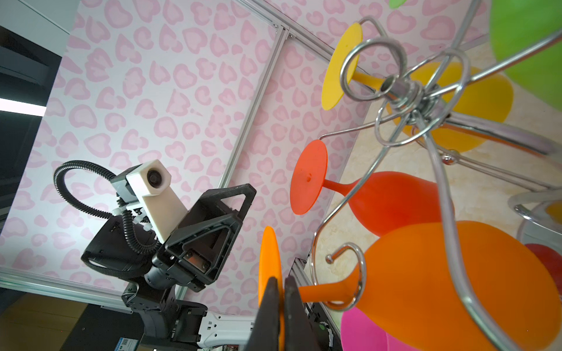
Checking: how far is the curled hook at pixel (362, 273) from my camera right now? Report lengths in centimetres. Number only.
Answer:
12.4
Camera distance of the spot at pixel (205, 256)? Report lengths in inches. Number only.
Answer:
8.4
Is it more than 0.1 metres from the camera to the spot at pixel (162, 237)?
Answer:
Yes.
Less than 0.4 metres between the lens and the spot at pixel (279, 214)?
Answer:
No.
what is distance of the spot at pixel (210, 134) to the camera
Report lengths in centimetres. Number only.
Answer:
69.1
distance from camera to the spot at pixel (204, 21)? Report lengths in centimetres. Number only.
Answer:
63.5
